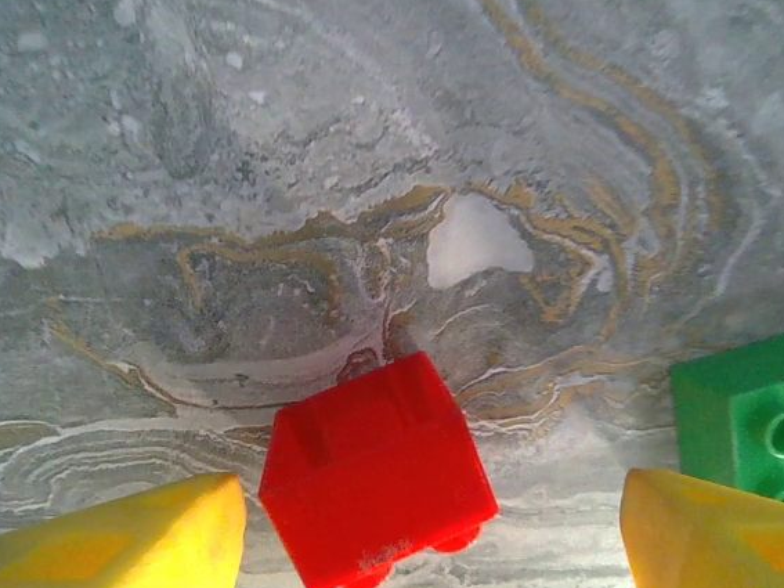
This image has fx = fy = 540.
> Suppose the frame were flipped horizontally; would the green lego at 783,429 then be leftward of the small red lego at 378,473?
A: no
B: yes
B
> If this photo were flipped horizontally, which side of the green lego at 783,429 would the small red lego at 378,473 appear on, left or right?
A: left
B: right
B
